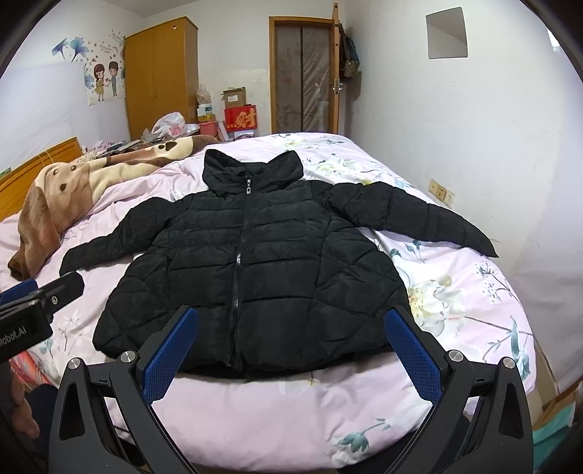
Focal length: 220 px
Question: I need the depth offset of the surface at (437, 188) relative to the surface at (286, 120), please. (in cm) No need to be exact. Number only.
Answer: -166

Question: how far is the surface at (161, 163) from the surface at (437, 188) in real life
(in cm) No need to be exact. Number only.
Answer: 164

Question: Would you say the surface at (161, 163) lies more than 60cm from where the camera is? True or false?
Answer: True

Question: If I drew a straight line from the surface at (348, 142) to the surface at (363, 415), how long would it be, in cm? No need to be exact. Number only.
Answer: 120

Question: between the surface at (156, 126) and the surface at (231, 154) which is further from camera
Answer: surface at (156, 126)

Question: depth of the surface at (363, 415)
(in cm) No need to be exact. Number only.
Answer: 19

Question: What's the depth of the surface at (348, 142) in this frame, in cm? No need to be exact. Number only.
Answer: 110

